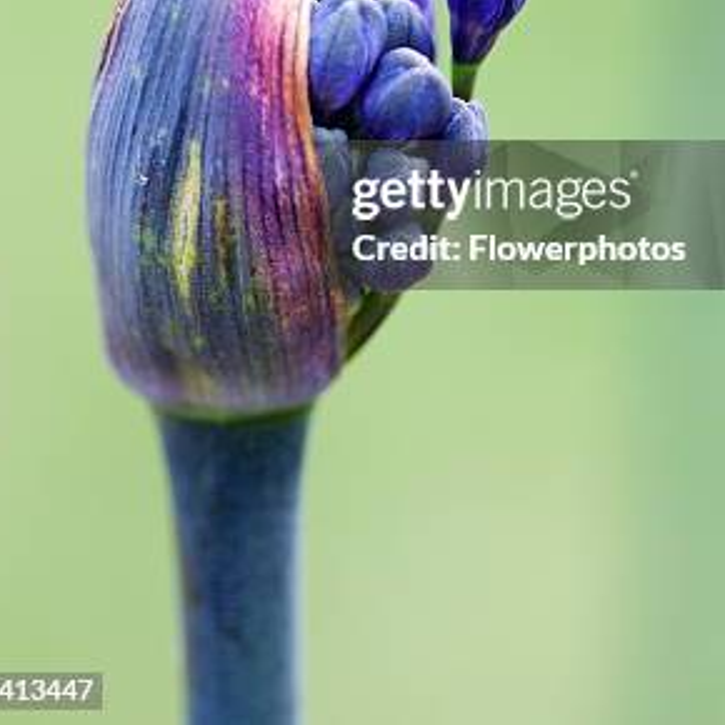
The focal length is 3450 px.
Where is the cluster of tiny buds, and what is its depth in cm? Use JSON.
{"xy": [401, 73], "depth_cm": 25.7}
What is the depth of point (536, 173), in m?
0.290
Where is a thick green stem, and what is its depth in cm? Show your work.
Position in the image: (238, 563)
Opposite edges: (233, 423), (243, 723)
Span in the image = sqrt((243 - 233)^2 + (723 - 423)^2) = 300 px
True span ≈ 2.3 cm
Distance = focal length * true span / span in the image = 3450 * 2.3 / 300 = 26.4 cm
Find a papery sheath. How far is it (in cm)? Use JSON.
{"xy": [218, 131], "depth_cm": 25.3}
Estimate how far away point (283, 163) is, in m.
0.252
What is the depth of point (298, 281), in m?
0.255
